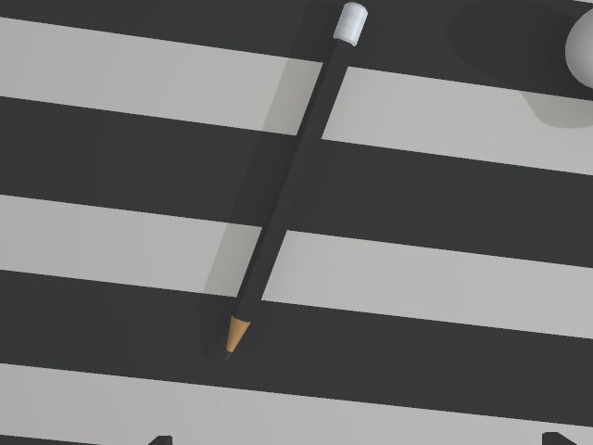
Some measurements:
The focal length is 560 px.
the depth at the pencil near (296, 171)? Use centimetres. 19.1
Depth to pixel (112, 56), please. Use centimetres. 19.6
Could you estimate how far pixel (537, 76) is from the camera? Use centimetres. 19.6
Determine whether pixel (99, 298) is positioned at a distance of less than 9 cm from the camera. no
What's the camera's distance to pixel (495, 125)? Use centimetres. 19.8
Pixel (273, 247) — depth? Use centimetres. 19.3
